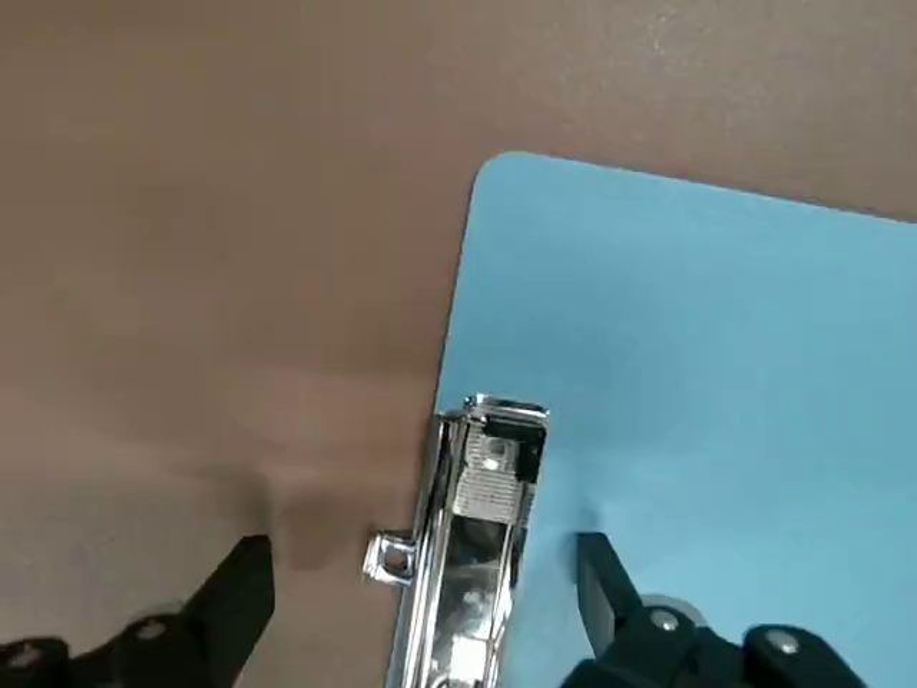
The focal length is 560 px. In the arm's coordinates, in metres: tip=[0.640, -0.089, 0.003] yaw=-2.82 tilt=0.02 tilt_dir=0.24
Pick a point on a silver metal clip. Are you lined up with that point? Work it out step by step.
Silver metal clip: pixel (456, 565)
Spot straight below the gripper: (429, 540)
Error right in the picture ≈ 0.008 m
Error up in the picture ≈ -0.002 m
Picture right, in the arm's axes = (cos(yaw), sin(yaw)) = (cos(-2.82), sin(-2.82)) = (-0.949, -0.316)
Picture up, in the arm's axes = (-sin(yaw), cos(yaw)) = (0.316, -0.949)
Move = error right · picture right + error up · picture up = 0.008 · (-0.949, -0.316) + (-0.002) · (0.316, -0.949) = (-0.008, -0.001) m
New position = tip + move = (0.640, -0.089) + (-0.008, -0.001) = (0.632, -0.090) m
Distance to move = √((-0.008)² + (-0.001)²) = 0.008 m
Lined up (within 0.02 m)? 0.008 < 0.02, so yes
